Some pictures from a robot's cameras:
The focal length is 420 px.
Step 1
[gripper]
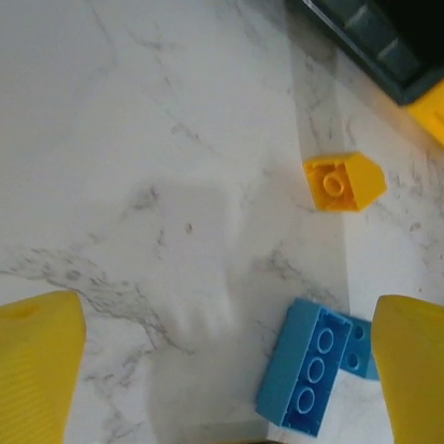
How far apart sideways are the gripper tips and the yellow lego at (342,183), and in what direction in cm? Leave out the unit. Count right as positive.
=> 6.3
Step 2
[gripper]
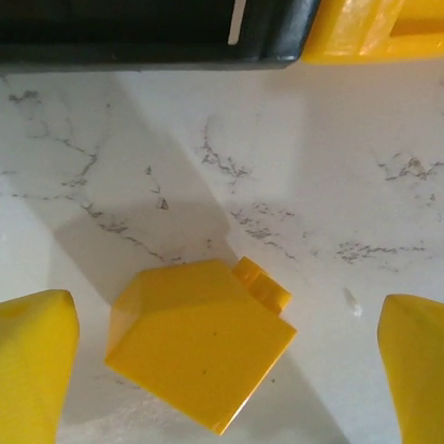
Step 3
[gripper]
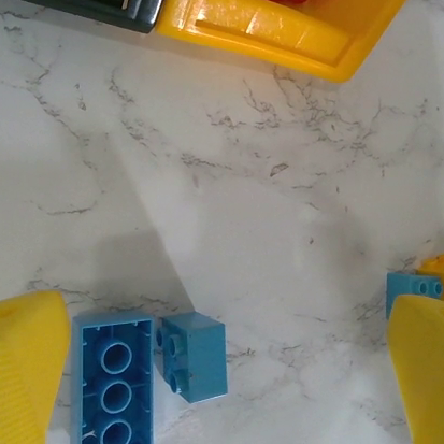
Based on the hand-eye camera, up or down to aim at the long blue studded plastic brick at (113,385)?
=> down
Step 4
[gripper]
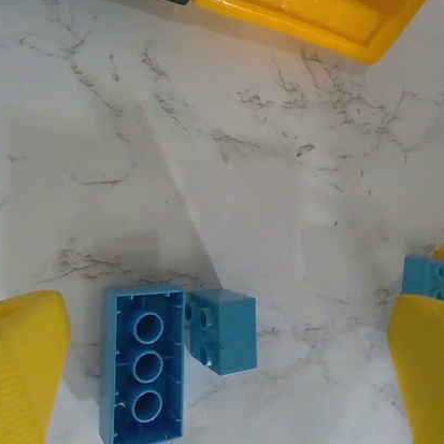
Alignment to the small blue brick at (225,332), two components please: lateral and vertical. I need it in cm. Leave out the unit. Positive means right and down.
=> -0.2, 7.3
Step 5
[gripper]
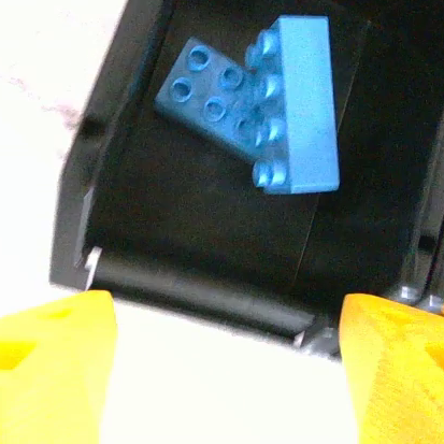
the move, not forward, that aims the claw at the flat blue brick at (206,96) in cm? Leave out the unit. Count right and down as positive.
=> -1.1, -1.6
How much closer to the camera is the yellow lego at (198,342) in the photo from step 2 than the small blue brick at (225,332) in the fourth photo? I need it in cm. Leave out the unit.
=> 9.4
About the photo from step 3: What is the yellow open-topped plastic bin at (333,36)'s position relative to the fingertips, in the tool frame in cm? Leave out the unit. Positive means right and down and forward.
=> 5.5, -3.1, 16.7
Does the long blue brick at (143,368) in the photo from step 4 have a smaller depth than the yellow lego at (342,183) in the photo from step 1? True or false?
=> True.
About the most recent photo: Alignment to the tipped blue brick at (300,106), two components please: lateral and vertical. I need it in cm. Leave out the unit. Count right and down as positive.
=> 2.5, -2.2
